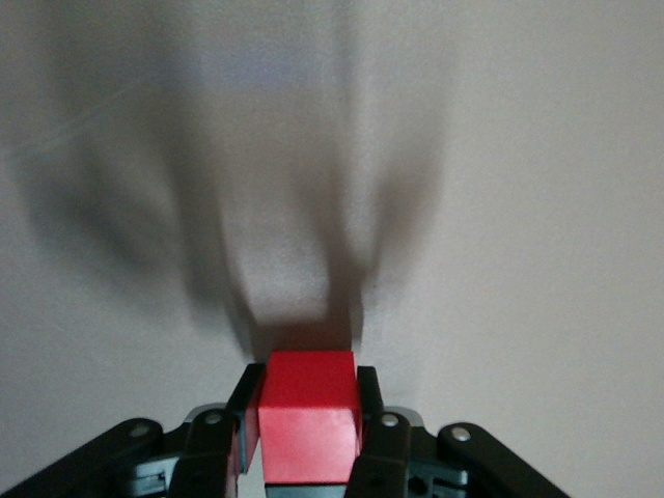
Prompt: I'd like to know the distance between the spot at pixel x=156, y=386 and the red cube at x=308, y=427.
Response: Roughly 3.2 in in a straight line.

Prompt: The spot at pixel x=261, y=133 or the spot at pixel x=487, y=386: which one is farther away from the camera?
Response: The farther one is the spot at pixel x=487, y=386.

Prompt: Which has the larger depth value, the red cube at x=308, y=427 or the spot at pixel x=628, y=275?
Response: The spot at pixel x=628, y=275, I'd say.

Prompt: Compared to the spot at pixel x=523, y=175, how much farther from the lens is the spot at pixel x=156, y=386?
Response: About 1.2 in.

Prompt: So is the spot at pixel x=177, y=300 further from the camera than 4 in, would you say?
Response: Yes

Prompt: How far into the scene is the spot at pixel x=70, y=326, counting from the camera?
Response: 6.2 in or so.

